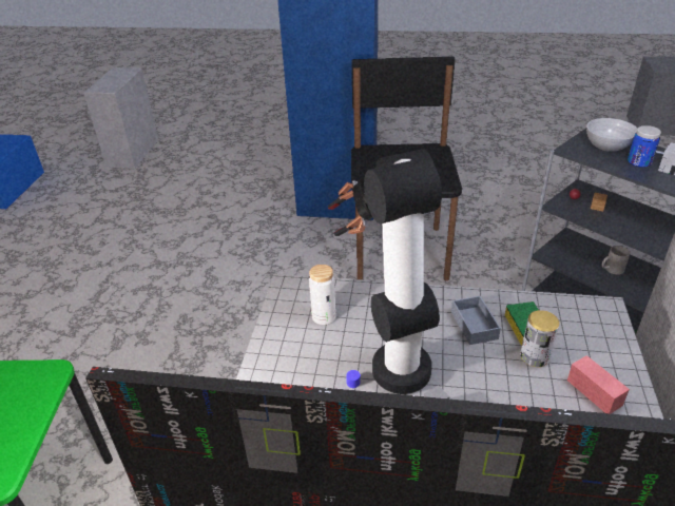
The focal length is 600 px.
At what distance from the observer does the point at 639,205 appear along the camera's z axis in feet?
7.316

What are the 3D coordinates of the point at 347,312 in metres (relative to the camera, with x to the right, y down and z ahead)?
(0.025, 0.152, 1.537)

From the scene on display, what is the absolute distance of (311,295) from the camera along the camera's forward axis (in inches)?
57.44

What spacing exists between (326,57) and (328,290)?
1452 mm

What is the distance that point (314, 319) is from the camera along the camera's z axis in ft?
4.926

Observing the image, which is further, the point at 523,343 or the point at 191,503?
the point at 523,343

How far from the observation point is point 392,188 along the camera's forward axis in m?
1.059

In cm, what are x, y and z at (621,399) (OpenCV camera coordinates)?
(59.0, 30.3, 125.4)

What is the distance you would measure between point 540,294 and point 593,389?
1.124 ft

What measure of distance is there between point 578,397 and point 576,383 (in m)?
0.032

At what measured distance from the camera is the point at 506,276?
266.2 cm

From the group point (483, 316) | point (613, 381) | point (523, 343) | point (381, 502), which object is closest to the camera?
point (381, 502)

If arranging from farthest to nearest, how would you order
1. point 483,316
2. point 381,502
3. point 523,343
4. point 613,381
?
point 483,316
point 523,343
point 613,381
point 381,502

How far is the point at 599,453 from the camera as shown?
0.704m

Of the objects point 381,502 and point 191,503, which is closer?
point 381,502

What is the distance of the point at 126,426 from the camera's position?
0.809 m

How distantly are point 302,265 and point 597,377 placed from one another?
167.1cm

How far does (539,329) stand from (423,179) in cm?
46.9

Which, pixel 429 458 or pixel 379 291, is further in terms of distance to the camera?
pixel 379 291

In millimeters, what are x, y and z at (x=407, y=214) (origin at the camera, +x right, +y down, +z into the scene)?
(127, -70, 1093)

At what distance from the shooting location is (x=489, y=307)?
5.039 feet

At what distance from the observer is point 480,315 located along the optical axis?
4.949 feet

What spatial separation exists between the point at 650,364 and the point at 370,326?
0.714 metres
